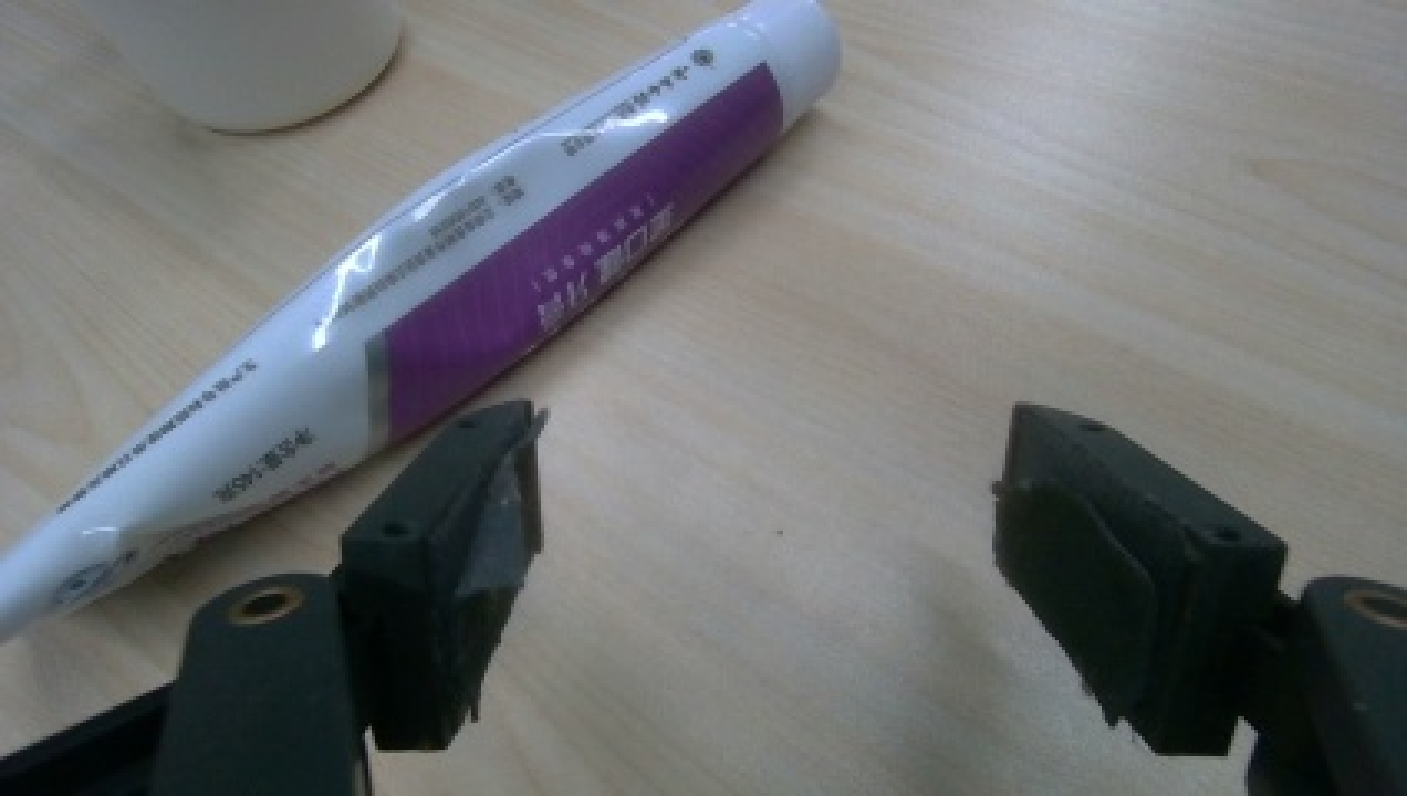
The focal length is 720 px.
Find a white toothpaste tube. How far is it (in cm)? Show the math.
Pixel: (466, 276)
Edge pixels: (355, 244), (466, 397)
Span in the image = √((466 - 355)² + (397 - 244)²) = 189 px
Physical span ≈ 3.4 cm
Distance = focal length × physical span / span in the image = 720 × 3.4 / 189 = 13.0 cm
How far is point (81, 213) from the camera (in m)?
0.19
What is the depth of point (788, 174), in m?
0.17
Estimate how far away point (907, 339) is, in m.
0.15
